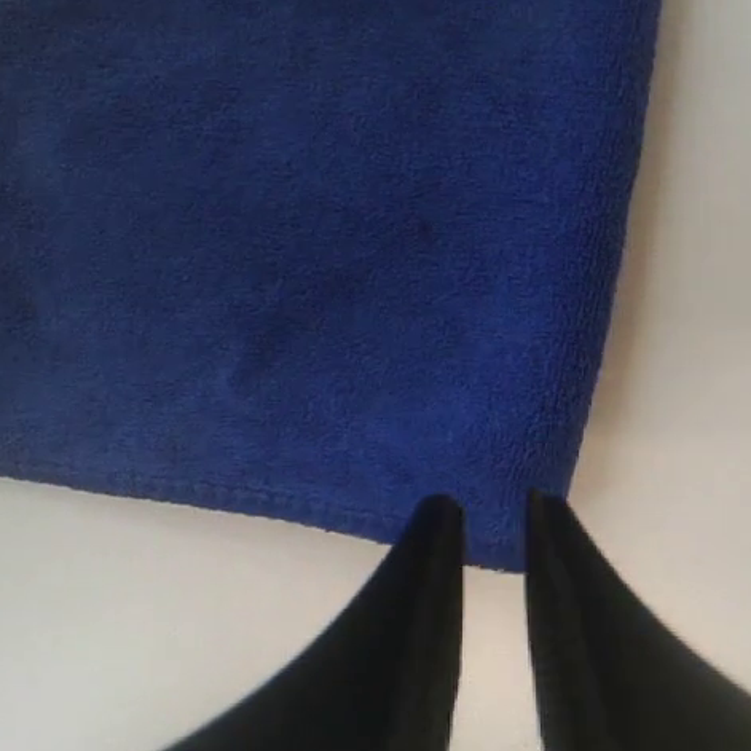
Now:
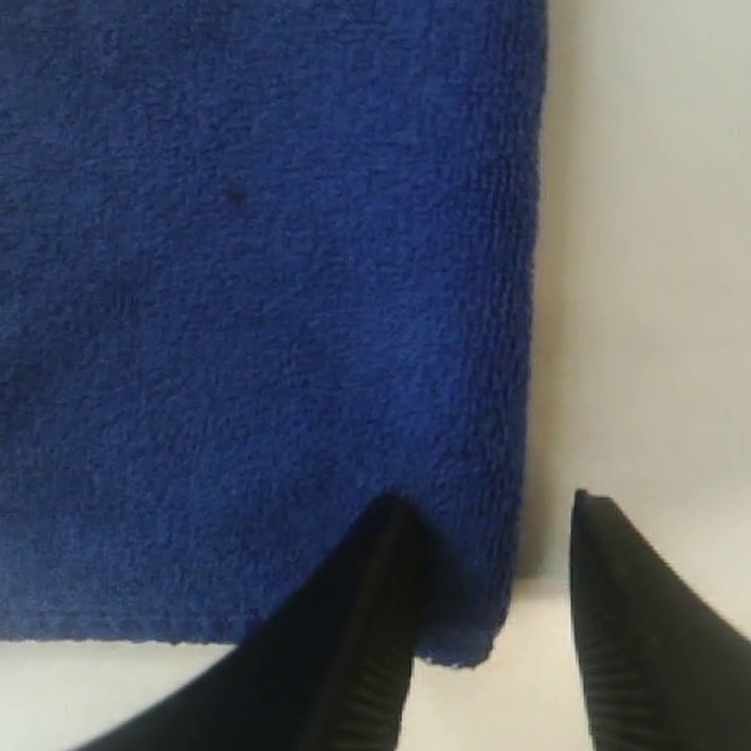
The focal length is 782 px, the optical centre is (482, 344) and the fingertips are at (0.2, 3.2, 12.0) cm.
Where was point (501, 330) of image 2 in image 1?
[589, 327]
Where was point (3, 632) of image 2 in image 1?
[227, 502]
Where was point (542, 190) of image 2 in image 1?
[627, 239]
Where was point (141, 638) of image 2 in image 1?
[308, 522]
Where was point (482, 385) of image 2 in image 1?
[572, 362]
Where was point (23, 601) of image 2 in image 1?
[246, 481]
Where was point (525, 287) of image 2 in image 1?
[608, 301]
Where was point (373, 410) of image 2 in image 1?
[490, 375]
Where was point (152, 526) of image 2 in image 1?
[340, 440]
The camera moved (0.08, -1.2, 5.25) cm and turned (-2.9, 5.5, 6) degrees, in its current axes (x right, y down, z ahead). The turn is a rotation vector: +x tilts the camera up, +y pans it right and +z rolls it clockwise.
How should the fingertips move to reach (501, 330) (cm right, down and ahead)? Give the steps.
Match in image 1: (589, 327)
Lens distortion: small
Without the rotation = (589, 327) rotated by (2.9, -5.5, -6) degrees = (509, 281)
Shift in y = 281 - 330 = -49 px
Pixels from centre = 281 - 344 = -63 px
Depth = (focal length * move down - pixels from centre * move ahead) / shift = (782 * (-1.2) - (-63) * 5.25) / (-49) = (-938.4 - (-330.75)) / (-49) = -607.65 / (-49) = 12.4 cm
Right of the camera = (x - centre x) * depth / focal length = (501 - 482) * 12.4 / 782 = 0.3 cm
Down from the camera = (y - centre y) * depth / focal length = (330 - 344) * 12.4 / 782 = -0.2 cm
Offset = (right, down, depth) - fingertips = (0.3, -0.2, 12.4) - (0.2, 3.2, 12.0) = (0.1, -3.4, 0.4) cm
Is that point where the fingertips would close? no
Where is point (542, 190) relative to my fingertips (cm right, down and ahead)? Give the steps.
Match in image 1: (627, 239)
Lens distortion: small, but there's too little parallax to triangulate reliably
Estimated depth ~ 12.7 cm
Right of the camera = (x - centre x) * depth / focal length = (542 - 482) * 12.7 / 782 = 1.0 cm
Down from the camera = (y - centre y) * depth / focal length = (190 - 344) * 12.7 / 782 = -2.5 cm
Offset = (right, down, depth) - fingertips = (1.0, -2.5, 12.7) - (0.2, 3.2, 12.0) = (0.8, -5.7, 0.7) cm
Is that point where the fingertips would close? no
